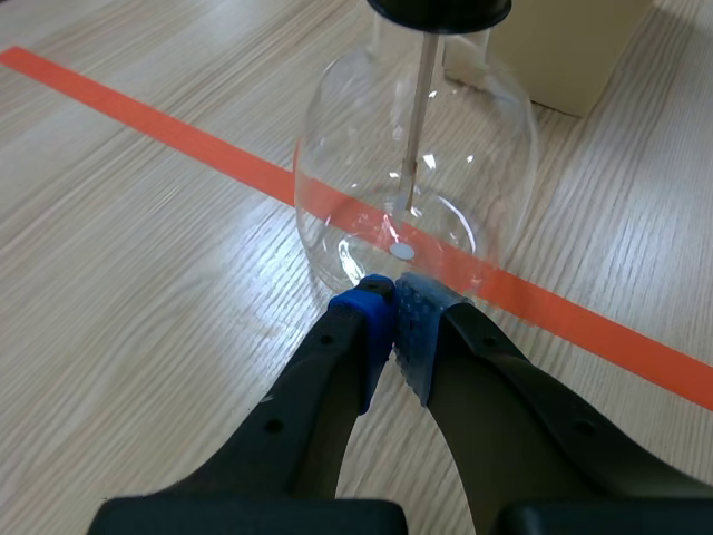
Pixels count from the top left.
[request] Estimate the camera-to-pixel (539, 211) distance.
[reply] Looks like 22.9 centimetres.
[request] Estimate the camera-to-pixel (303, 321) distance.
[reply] Looks like 19.3 centimetres.
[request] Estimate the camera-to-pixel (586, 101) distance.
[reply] Looks like 26.0 centimetres.
